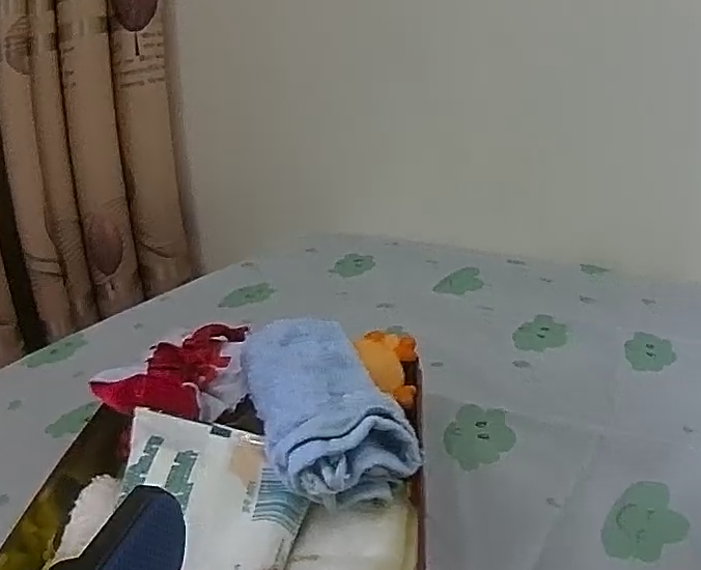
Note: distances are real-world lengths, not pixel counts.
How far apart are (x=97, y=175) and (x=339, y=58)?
381 mm

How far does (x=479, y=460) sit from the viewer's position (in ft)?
1.19

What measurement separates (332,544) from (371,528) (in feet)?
0.06

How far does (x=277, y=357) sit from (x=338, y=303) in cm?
28.3

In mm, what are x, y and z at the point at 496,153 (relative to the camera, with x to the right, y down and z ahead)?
(156, -144, 673)

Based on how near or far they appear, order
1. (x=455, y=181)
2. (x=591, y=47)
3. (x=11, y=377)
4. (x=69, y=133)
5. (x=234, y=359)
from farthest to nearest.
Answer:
1. (x=69, y=133)
2. (x=455, y=181)
3. (x=591, y=47)
4. (x=11, y=377)
5. (x=234, y=359)

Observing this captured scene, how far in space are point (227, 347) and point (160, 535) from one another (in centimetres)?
27.0

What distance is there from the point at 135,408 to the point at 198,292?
356 millimetres

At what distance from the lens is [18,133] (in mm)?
742

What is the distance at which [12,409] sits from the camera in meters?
0.43

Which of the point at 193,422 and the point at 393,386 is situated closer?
the point at 193,422

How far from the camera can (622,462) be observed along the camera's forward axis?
1.133 feet

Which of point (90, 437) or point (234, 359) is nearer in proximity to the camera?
point (90, 437)

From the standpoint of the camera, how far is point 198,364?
0.34 meters

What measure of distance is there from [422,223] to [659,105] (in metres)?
0.31

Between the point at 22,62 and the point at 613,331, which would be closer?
the point at 613,331

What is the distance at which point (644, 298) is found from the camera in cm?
56.1

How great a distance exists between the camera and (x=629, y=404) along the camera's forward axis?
406mm

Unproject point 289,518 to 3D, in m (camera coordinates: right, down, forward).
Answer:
(-0.028, 0.100, 0.263)

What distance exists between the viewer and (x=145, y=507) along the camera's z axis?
10.1cm

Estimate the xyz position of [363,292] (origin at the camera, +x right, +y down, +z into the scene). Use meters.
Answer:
(0.013, 0.008, 0.627)

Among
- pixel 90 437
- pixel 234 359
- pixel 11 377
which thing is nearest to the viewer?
pixel 90 437

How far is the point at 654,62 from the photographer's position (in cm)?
54.4
